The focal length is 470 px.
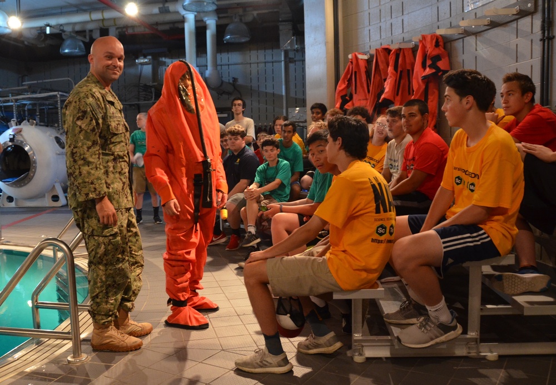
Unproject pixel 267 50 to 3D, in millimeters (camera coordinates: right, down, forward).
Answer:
(-290, -4004, 13266)

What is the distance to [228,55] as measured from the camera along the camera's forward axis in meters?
13.6

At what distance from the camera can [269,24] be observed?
474 inches

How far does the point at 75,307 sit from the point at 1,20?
9.72m

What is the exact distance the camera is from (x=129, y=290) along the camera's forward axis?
2.81 metres

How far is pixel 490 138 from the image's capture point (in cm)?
241

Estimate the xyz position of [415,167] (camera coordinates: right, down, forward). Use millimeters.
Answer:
(986, -182, 3385)

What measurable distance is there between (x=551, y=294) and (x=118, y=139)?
254cm

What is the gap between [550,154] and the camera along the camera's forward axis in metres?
2.71

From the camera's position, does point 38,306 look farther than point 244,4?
No

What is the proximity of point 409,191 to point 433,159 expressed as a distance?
0.92ft

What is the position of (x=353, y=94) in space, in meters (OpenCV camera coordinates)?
(1.06, -1.38, 6.60)

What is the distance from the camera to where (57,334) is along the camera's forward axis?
2.62 m

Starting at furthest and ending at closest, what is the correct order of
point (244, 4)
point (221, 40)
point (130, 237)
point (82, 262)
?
1. point (221, 40)
2. point (244, 4)
3. point (82, 262)
4. point (130, 237)

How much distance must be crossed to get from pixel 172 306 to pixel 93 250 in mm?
762

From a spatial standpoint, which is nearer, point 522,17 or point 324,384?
point 324,384

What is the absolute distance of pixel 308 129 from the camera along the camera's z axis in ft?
19.4

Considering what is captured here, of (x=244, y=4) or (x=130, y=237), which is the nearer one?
(x=130, y=237)

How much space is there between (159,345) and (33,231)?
523 cm

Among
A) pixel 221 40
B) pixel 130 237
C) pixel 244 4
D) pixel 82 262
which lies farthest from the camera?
pixel 221 40

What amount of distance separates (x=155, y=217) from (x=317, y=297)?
4.75 m

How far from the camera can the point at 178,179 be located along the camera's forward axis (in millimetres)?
2988

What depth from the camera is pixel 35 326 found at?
10.3 ft
